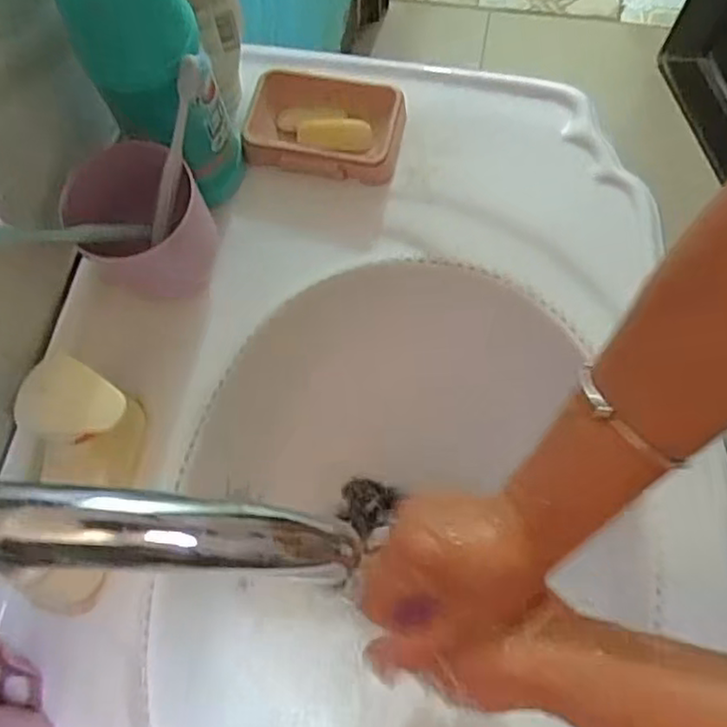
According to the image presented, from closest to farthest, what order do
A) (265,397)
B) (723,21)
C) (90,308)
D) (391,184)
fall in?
(90,308) < (391,184) < (265,397) < (723,21)

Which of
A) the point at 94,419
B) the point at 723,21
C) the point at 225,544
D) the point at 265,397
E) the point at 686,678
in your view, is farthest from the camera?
the point at 723,21

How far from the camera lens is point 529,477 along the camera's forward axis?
37.5cm

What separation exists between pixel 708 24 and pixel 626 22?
25.2 centimetres

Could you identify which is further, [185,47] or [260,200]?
[260,200]

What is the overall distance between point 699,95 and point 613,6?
301 millimetres

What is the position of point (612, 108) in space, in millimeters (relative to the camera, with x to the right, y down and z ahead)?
(501, -514, 1395)

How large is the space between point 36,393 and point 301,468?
0.28 m

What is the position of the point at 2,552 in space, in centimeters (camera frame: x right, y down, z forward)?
(-9.2, 4.8, 17.7)

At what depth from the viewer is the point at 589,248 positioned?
52.6cm

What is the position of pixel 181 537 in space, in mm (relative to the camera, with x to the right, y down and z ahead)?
(-50, 48, 192)

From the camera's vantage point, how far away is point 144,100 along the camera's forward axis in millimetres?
431

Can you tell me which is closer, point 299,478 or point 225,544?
point 225,544

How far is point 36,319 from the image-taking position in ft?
1.55

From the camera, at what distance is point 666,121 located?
4.481ft

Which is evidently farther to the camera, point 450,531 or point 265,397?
point 265,397

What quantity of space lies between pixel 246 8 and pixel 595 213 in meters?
1.01

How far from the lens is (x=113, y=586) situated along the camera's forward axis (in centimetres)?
46.4

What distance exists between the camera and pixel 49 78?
1.401 ft

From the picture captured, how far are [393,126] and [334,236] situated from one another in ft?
0.31

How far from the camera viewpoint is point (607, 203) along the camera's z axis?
1.712ft

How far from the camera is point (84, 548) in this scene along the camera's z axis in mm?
181

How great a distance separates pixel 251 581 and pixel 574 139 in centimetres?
42.5
